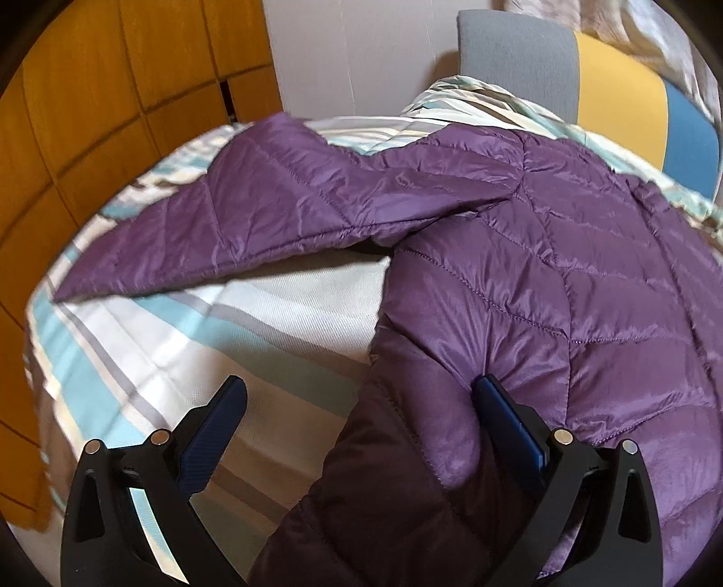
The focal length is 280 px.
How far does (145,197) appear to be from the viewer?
0.304m

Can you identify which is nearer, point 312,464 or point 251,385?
point 312,464

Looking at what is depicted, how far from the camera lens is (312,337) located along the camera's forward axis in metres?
0.135

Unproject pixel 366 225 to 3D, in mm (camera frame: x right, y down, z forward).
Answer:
(2, -37, 132)

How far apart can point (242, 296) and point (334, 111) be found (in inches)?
54.95

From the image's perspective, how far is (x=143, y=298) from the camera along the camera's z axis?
0.172 m

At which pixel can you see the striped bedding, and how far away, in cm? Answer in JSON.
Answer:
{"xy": [148, 338], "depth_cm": 14.6}

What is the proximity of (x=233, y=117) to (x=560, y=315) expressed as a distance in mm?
1383

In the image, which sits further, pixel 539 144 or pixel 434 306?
pixel 539 144

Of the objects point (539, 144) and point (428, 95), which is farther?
point (428, 95)

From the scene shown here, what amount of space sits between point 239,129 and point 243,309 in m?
0.436

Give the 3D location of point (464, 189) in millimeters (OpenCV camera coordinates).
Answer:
(59, -64, 144)

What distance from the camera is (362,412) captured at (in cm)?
8.9

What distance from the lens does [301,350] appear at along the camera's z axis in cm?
13.1

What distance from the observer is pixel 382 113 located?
1.089 metres

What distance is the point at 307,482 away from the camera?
92 mm

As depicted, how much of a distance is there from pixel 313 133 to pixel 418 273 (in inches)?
5.24

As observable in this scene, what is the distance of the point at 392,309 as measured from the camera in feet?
0.382
